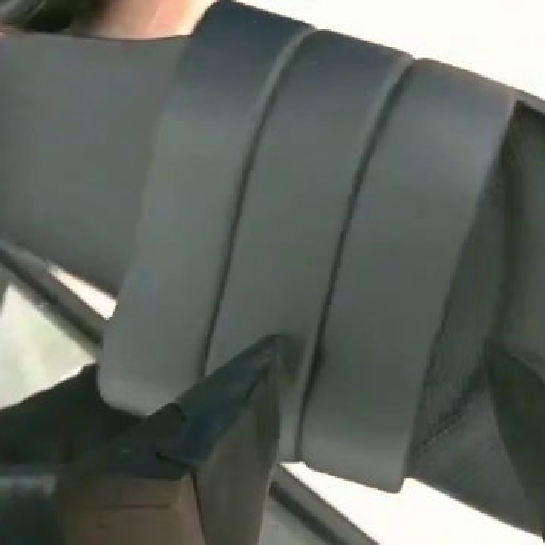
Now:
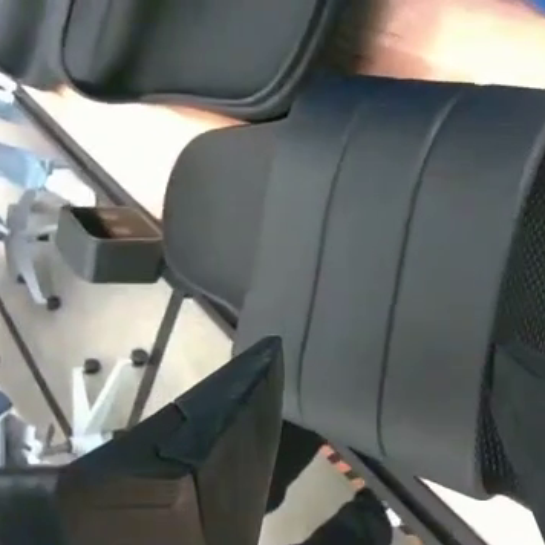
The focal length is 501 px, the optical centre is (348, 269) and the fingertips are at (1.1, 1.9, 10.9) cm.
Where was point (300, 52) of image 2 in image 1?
out of view
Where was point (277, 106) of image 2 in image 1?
[13, 12]
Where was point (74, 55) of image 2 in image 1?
out of view
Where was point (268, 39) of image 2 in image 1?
out of view
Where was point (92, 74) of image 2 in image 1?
out of view
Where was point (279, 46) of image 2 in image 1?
out of view
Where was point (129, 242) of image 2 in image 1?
out of view
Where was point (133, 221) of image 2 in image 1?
out of view
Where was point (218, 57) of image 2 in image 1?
out of view
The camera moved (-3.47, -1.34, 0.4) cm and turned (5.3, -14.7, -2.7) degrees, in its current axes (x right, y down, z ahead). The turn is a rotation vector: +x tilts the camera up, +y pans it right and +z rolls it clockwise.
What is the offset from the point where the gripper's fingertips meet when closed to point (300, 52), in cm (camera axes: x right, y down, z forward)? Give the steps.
In image 1: out of view, so can't triangulate
Depth by eye ~ 18.9 cm
Right of the camera = (x - centre x) * depth / focal length = (300 - 348) * 18.9 / 501 = -1.8 cm
Down from the camera = (y - centre y) * depth / focal length = (52 - 269) * 18.9 / 501 = -8.2 cm
Offset = (right, down, depth) - fingertips = (-1.8, -8.2, 18.9) - (1.1, 1.9, 10.9) = (-2.9, -10.1, 8.0) cm
Is that point where the fingertips would close? no
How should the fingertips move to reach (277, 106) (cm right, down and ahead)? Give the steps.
In image 1: (13, 12)
Lens distortion: small
Corrected for the turn = (13, 12) rotated by (-5.3, 14.7, 2.7) degrees = (193, 83)
Parallax in x = 193 - 277 = -84 px
Pixels from centre = 193 - 348 = -155 px
Depth = (focal length * move right - pixels from centre * move ahead) / parallax = (501 * (-3.47) - (-155) * 0.4) / (-84) = (-1738.47 - (-62)) / (-84) = -1676.47 / (-84) = 20.0 cm
Right of the camera = (x - centre x) * depth / focal length = (277 - 348) * 20.0 / 501 = -2.8 cm
Down from the camera = (y - centre y) * depth / focal length = (106 - 269) * 20.0 / 501 = -6.5 cm
Offset = (right, down, depth) - fingertips = (-2.8, -6.5, 20.0) - (1.1, 1.9, 10.9) = (-3.9, -8.4, 9.1) cm
Is that point where the fingertips would close? no
